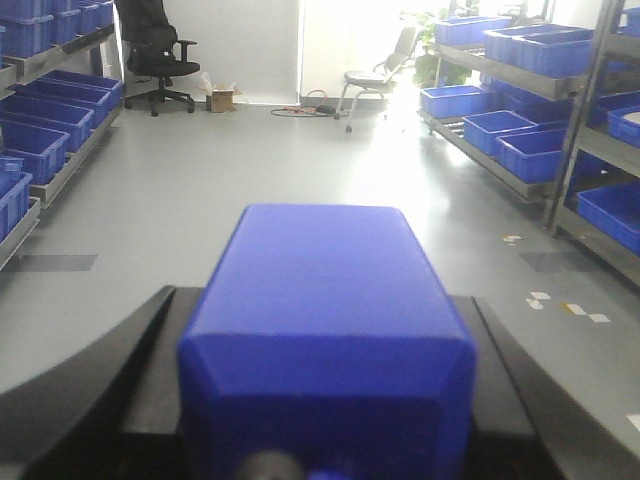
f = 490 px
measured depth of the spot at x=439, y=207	269 cm
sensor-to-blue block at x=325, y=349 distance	7 cm
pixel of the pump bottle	not visible
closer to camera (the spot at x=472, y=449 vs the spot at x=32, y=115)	the spot at x=472, y=449
